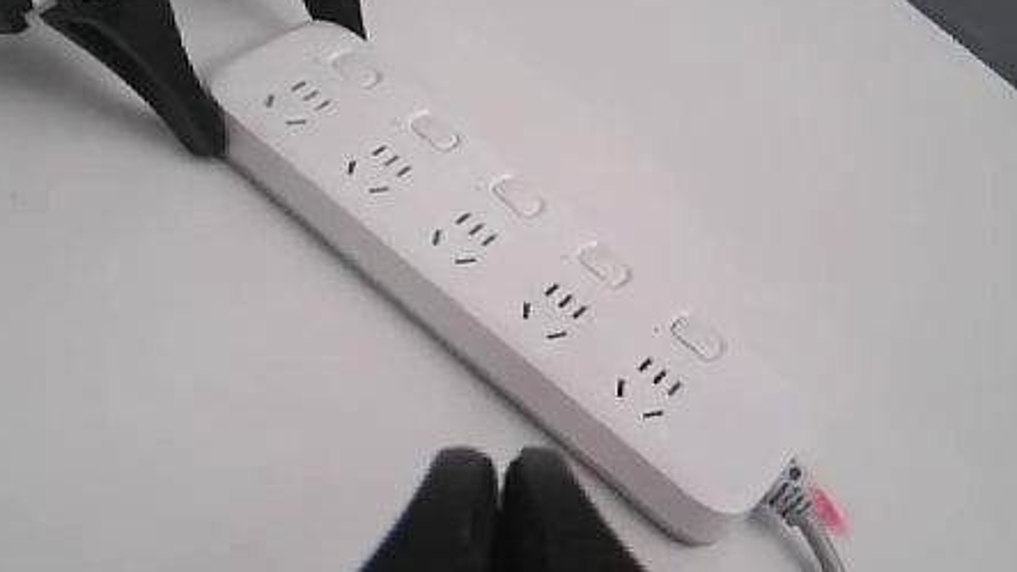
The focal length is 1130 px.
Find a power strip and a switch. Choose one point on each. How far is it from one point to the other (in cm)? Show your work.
Power strip: at (662, 400), depth ≈ 38.0 cm
Switch: at (687, 329), depth ≈ 40.2 cm
Offset in the image plane ≈ 2.6 cm
Depth offset = 40.2 − 38.0 = 2.2 cm
Straight-line distance = √(offset in the image plane² + depth offset²) = √(2.6² + 2.2²) = 3.4 cm
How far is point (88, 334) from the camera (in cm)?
37.3
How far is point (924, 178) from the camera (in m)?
0.532
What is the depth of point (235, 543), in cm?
34.3
